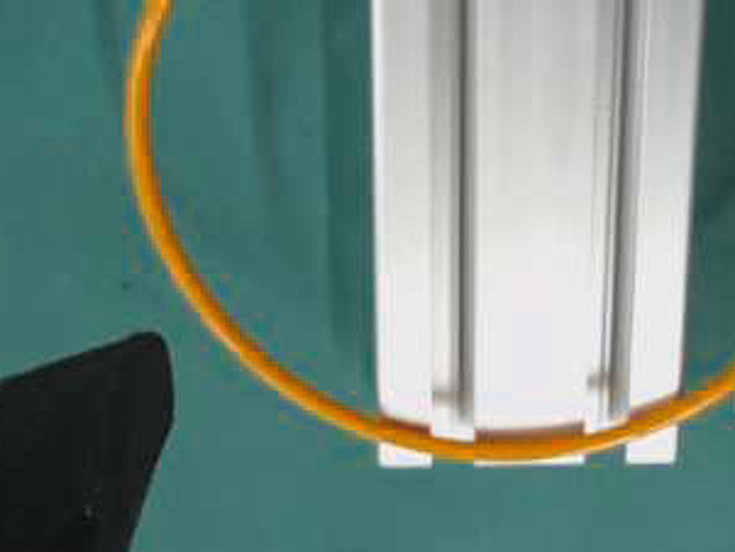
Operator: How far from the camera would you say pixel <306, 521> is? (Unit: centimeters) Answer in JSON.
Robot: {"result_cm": 37.2}
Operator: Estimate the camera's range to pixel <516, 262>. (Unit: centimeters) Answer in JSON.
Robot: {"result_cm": 30.8}
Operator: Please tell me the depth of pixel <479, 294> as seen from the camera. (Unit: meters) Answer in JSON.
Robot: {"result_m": 0.312}
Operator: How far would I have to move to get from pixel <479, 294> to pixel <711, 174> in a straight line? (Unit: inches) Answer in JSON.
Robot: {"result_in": 2.3}
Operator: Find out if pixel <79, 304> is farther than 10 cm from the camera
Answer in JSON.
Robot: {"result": true}
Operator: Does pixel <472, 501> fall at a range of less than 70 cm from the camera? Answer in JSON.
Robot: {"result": true}
